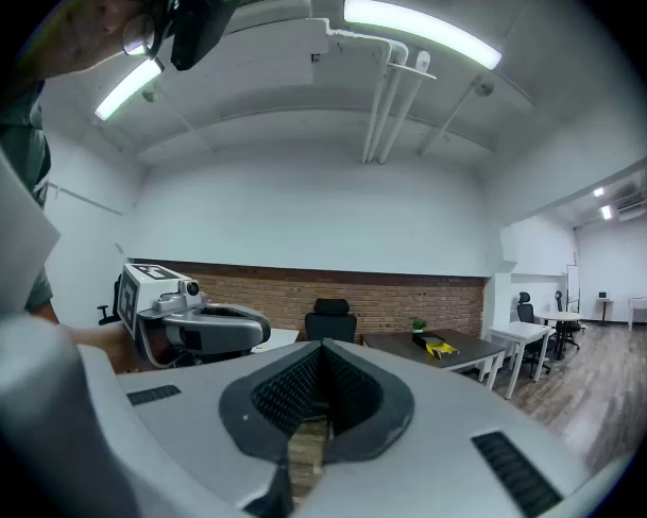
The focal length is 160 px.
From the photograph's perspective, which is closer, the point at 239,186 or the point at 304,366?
the point at 304,366

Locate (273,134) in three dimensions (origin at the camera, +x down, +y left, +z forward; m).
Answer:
(-1.598, 0.634, 1.729)

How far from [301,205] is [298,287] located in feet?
2.917

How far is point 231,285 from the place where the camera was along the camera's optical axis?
171.4 centimetres

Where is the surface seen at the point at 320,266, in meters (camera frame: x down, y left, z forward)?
(0.075, 0.032, 1.605)

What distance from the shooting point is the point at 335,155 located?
5.841 ft

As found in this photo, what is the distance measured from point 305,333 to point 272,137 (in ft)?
8.017

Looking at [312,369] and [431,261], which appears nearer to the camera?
[312,369]

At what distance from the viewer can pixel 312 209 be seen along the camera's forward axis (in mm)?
1692

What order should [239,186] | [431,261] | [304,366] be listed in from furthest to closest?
1. [239,186]
2. [431,261]
3. [304,366]

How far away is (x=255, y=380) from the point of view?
0.173 feet

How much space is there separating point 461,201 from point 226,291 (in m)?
3.188

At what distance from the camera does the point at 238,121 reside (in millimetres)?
1477

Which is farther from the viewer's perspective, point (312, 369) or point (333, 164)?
point (333, 164)

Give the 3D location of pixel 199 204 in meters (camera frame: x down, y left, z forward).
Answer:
(-0.713, 1.610, 1.734)

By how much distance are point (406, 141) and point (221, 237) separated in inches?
101.71

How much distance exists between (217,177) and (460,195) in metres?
3.252

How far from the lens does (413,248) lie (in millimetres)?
1621

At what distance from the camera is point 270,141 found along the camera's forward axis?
5.982 feet

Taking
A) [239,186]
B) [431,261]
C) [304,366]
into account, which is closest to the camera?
[304,366]

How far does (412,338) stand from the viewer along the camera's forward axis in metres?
1.354

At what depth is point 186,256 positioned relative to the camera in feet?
5.415

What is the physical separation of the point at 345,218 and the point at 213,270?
5.526ft
